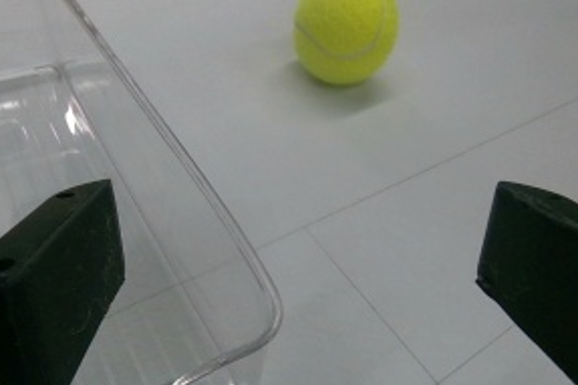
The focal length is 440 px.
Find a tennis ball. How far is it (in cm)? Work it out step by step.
Location: (347, 29)
Opposite edges: (295, 42), (393, 42)
Size in the image = 393 − 295 = 98 px
Real size ≈ 6.0 cm
Depth = focal length × real size ÷ size in the image = 440 × 6.0 ÷ 98 = 26.9 cm
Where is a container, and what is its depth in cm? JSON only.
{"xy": [3, 113], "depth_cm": 24.1}
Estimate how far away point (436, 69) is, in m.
0.321
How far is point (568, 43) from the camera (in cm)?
36.9
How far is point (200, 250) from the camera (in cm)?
20.2
